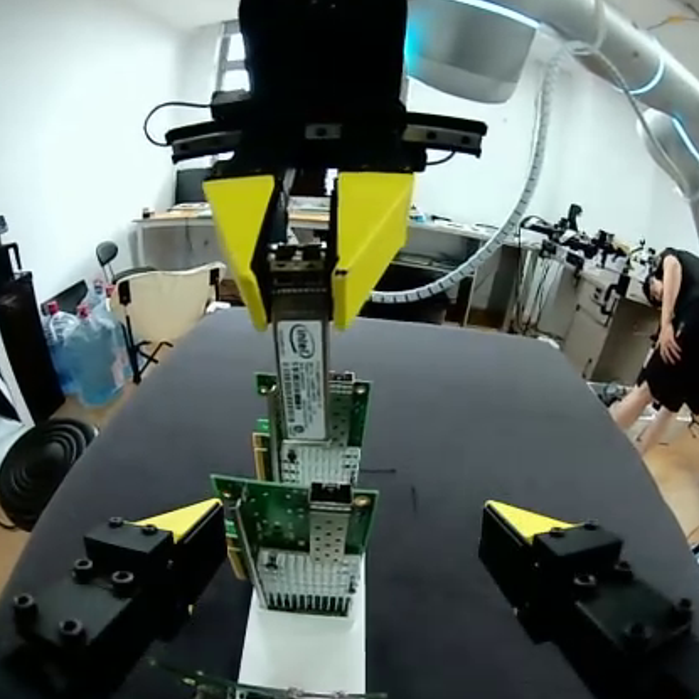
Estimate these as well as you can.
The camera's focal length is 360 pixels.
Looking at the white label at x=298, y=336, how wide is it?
1.2 cm

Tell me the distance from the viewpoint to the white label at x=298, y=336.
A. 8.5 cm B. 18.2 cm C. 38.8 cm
A. 8.5 cm

